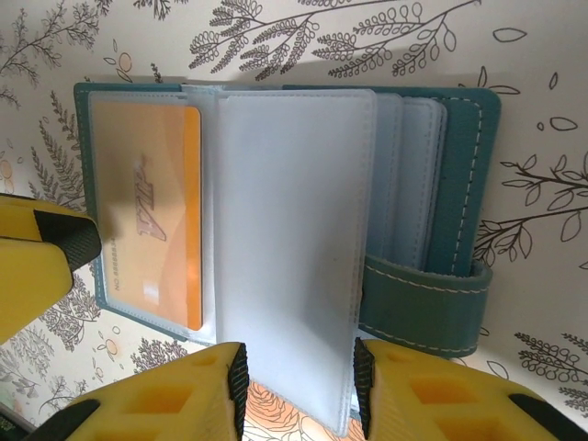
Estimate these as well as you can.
Question: Figure out whether the orange-yellow plastic card at [152, 211] or pixel [79, 175] is nearer the camera.
Answer: The orange-yellow plastic card at [152, 211]

Question: What is the Euclidean distance between the orange-yellow plastic card at [152, 211] and the teal-blue folding card holder at [464, 184]? A rough figure will do.
Answer: Approx. 11 centimeters

Question: How far is pixel [212, 20] from pixel [79, 175]? A rough figure will do.
Answer: Approx. 11 centimeters

Question: Give me the range from the camera to the teal-blue folding card holder at [464, 184]. A rough figure will do.
Answer: Approx. 9 centimeters

Question: Find the distance between pixel [68, 92] and the camera. A rough figure will do.
Answer: Approx. 16 centimeters

